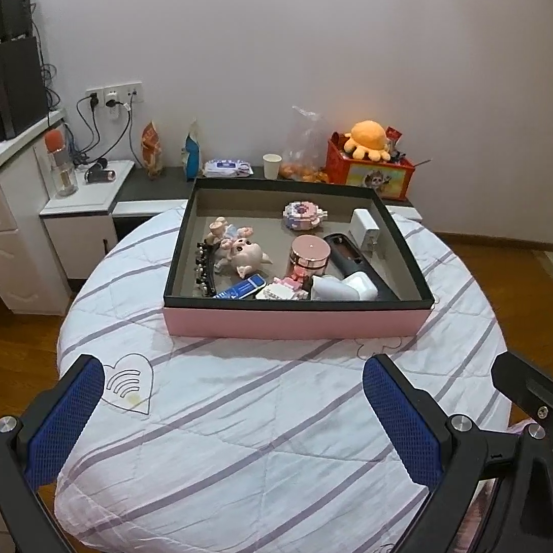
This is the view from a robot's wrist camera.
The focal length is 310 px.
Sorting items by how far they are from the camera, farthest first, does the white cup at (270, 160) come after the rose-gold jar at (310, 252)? No
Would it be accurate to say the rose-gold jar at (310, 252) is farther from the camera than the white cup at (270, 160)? No
